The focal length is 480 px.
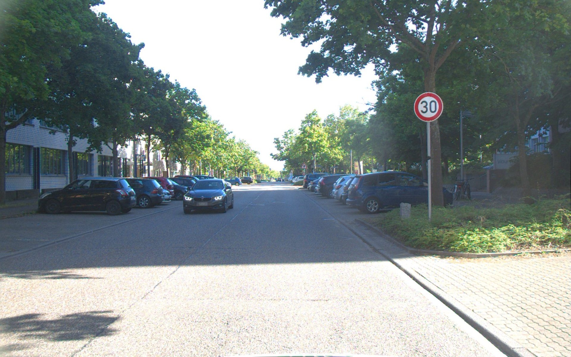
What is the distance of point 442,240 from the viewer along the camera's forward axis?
9.44 metres

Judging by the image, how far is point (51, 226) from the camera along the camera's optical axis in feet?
48.7

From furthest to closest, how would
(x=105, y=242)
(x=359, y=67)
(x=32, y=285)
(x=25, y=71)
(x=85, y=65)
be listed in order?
1. (x=85, y=65)
2. (x=359, y=67)
3. (x=25, y=71)
4. (x=105, y=242)
5. (x=32, y=285)

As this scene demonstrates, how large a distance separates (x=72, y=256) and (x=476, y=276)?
7.46m

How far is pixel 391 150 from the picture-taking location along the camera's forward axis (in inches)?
1706

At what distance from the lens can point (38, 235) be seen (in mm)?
12697

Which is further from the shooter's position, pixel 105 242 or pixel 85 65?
pixel 85 65

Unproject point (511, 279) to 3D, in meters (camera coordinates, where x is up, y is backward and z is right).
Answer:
(-1.37, -6.63, 3.06)

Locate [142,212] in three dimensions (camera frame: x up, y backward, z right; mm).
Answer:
(-1550, -21307, -6565)

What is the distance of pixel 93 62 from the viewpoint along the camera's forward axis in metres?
22.7

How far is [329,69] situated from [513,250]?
10.2m

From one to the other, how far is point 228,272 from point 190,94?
150 feet

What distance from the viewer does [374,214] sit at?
1861cm

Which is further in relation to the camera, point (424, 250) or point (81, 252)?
point (81, 252)

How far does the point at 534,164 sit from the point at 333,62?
17.0 m

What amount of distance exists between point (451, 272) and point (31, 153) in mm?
35029

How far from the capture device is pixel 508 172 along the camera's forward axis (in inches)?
1141

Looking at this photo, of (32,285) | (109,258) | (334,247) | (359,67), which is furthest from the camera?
(359,67)

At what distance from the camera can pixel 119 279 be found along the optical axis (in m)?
7.22

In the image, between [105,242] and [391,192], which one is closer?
[105,242]

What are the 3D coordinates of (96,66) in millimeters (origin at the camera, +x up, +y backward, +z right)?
(4862, -22390, -9047)

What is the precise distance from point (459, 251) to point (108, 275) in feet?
20.0

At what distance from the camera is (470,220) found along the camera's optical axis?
33.1 feet
